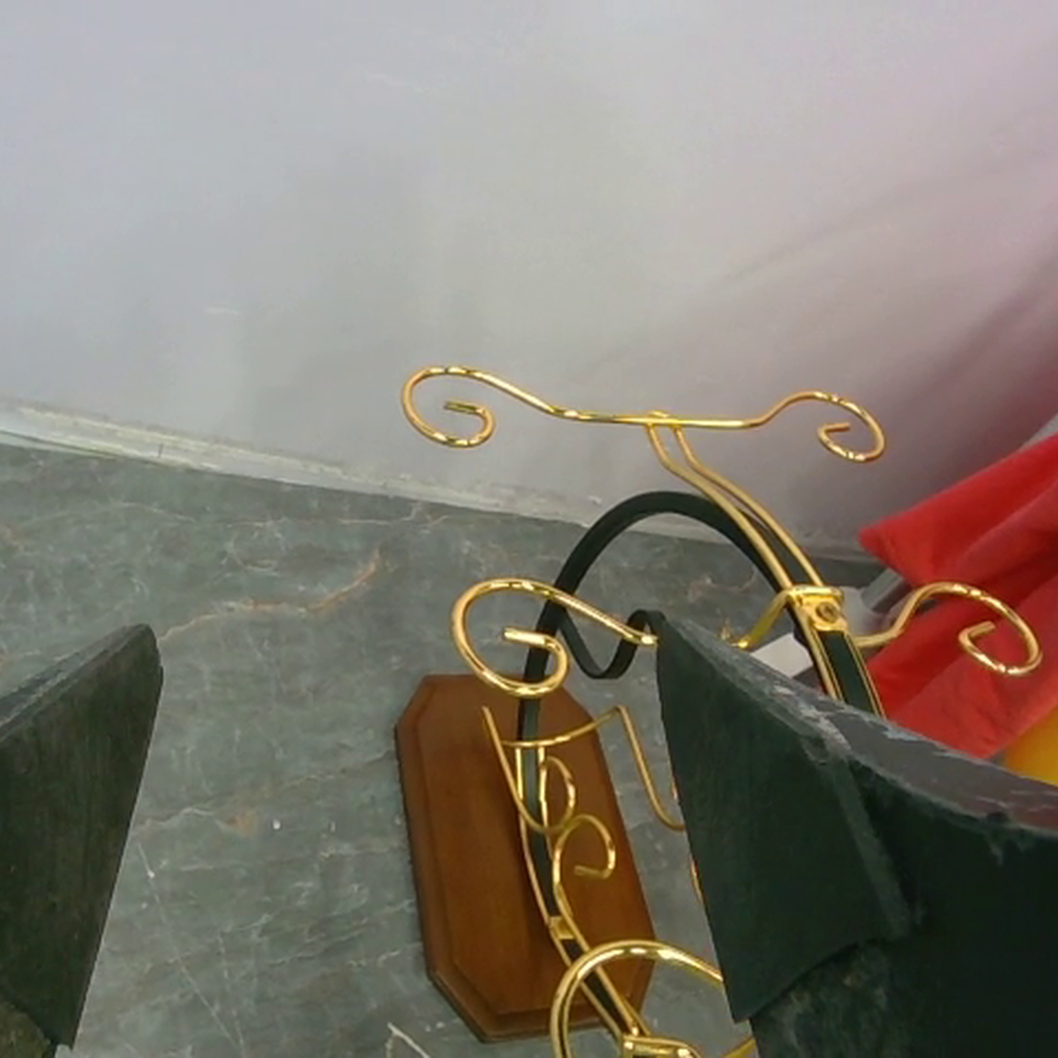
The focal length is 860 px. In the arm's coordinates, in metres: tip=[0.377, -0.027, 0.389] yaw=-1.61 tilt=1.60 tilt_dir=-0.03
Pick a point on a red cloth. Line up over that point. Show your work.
Red cloth: pixel (1017, 530)
Where the gripper would land: (237, 1051)
Offset right in the picture ≈ 0.346 m
Offset up in the picture ≈ 0.199 m
Picture right, in the arm's axes = (cos(yaw), sin(yaw)) = (cos(-1.61), sin(-1.61)) = (-0.039, -0.999)
Picture up, in the arm's axes = (-sin(yaw), cos(yaw)) = (0.999, -0.039)
Move = offset right × picture right + offset up × picture up = 0.346 × (-0.039, -0.999) + 0.199 × (0.999, -0.039) = (0.185, -0.353) m
Goal = tip + move = (0.377, -0.027) + (0.185, -0.353) = (0.562, -0.380) m
Distance to move = √(0.185² + (-0.353)²) = 0.399 m
Lined up before the move (within 0.02 m)? 0.399 ≥ 0.02, so no
